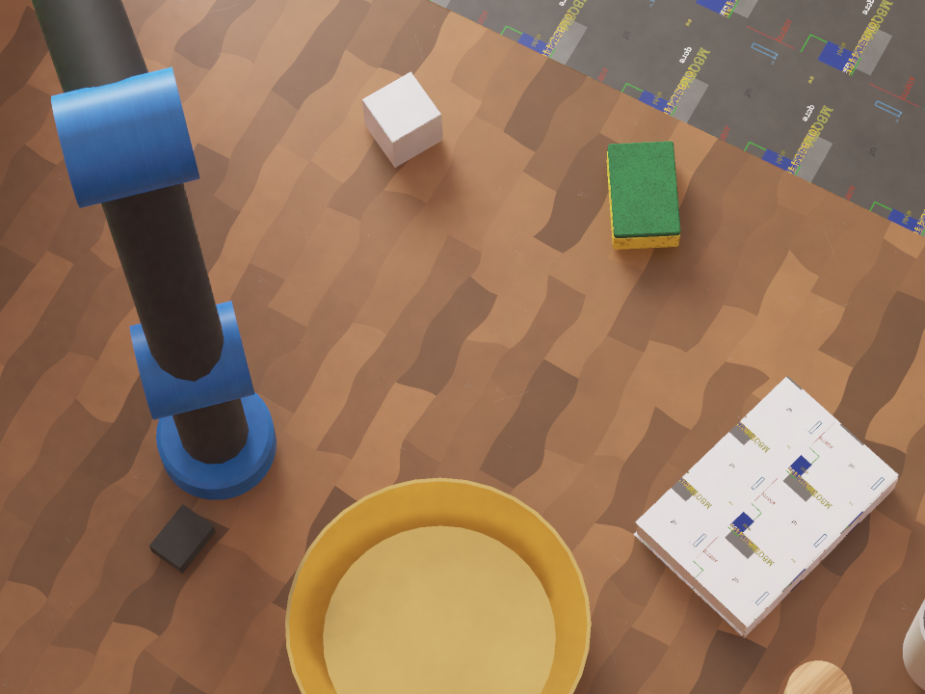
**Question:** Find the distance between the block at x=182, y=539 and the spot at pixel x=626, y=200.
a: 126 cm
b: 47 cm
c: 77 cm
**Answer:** b: 47 cm

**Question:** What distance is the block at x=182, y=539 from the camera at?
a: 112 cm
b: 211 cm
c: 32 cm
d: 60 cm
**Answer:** b: 211 cm

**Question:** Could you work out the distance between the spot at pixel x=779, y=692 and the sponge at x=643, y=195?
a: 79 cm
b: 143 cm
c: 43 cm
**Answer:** c: 43 cm

